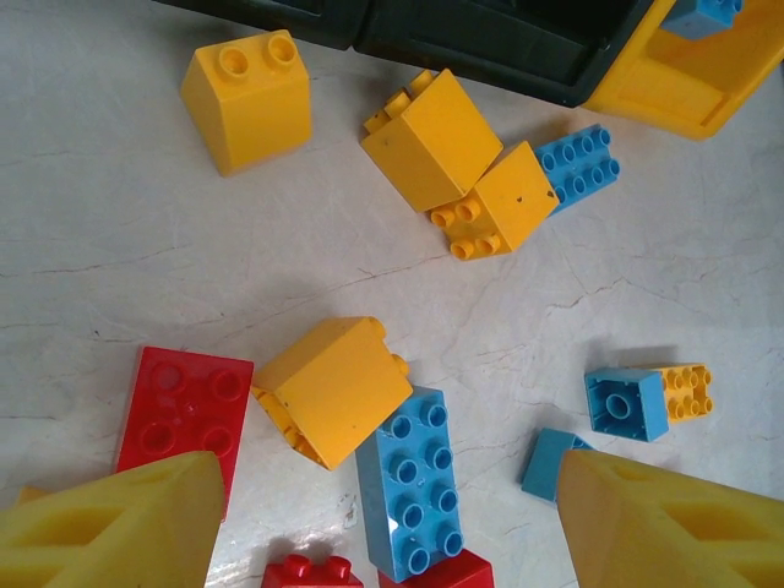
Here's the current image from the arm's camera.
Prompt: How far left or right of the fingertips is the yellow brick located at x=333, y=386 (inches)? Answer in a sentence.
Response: In the left-right direction, the yellow brick located at x=333, y=386 is displaced from the claw by 0.6 inches to the left.

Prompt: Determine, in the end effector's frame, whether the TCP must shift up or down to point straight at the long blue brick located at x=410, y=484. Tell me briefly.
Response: You'd move down.

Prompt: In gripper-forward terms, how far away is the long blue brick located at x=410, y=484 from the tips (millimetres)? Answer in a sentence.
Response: The long blue brick located at x=410, y=484 lies ahead of the gripper tips, along the gripper axis, by 55 millimetres.

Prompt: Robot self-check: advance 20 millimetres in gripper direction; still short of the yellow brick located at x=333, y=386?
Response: Yes

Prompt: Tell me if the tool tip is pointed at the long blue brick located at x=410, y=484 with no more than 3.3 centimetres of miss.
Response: No

